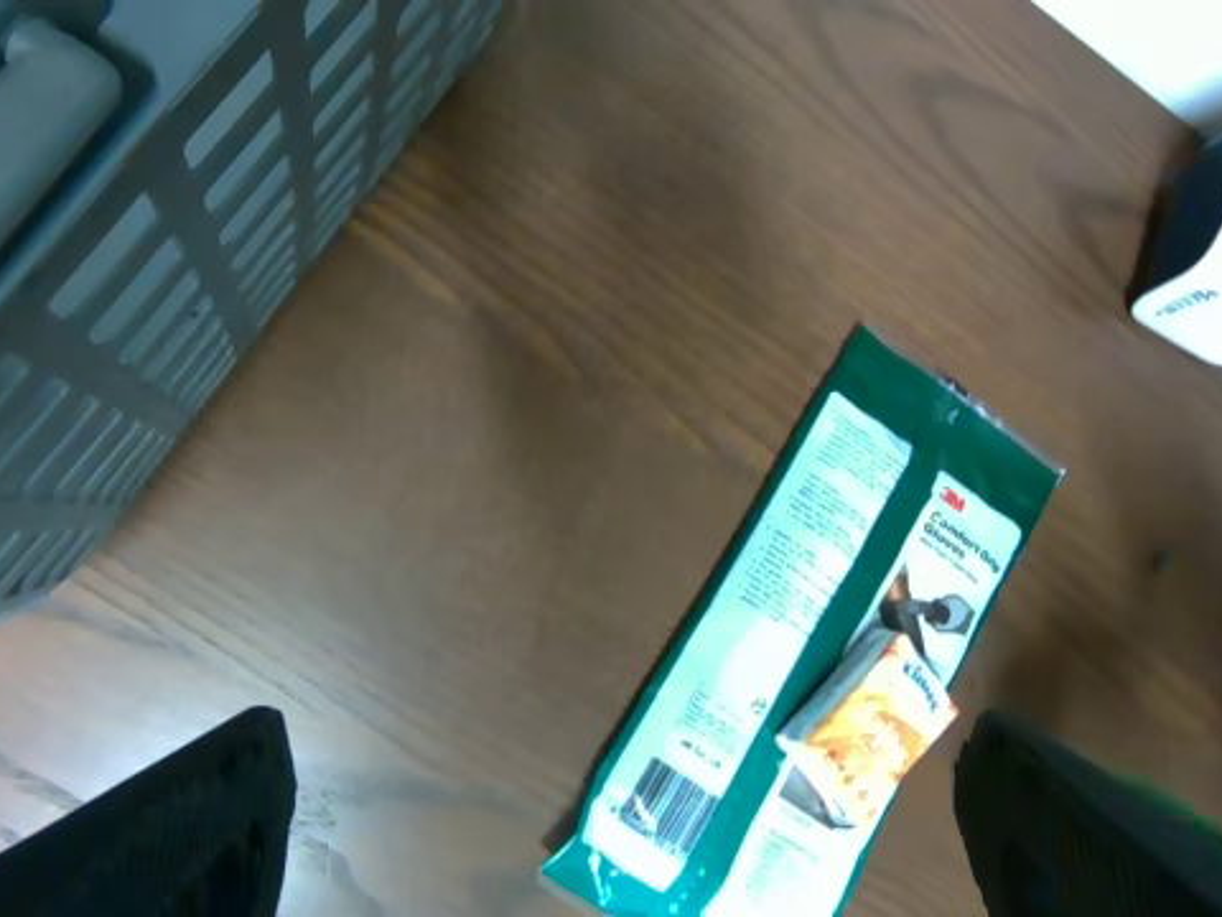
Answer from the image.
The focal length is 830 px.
Quick one: is the barcode under 67 mm wide?
Answer: Yes.
Quick check: how far is the green packet at pixel (905, 495) from the barcode at pixel (670, 803)?
Answer: ~187 mm.
What's the range from the camera to the green packet?
Answer: ~415 mm.
